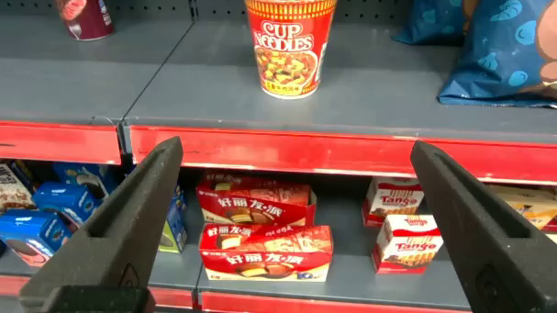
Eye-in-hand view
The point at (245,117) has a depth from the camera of 31.5 cm.
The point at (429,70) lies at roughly 39.0 cm from the camera.
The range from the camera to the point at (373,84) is 36.3 cm.
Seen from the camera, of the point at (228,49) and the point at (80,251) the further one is the point at (228,49).
